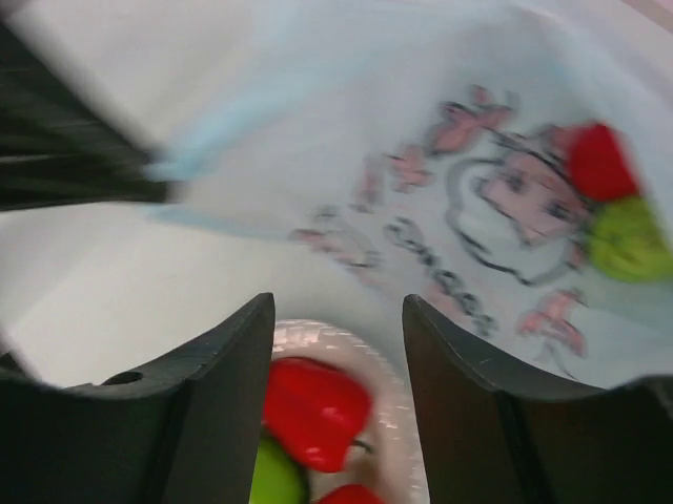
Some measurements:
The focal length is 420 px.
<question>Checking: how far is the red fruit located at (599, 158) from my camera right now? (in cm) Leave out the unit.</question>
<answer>34.7</answer>
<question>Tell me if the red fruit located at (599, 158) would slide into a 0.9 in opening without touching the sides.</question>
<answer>no</answer>
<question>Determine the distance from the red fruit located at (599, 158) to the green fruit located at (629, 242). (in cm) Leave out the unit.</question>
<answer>7.7</answer>
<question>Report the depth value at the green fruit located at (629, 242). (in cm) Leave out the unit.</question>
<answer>32.0</answer>
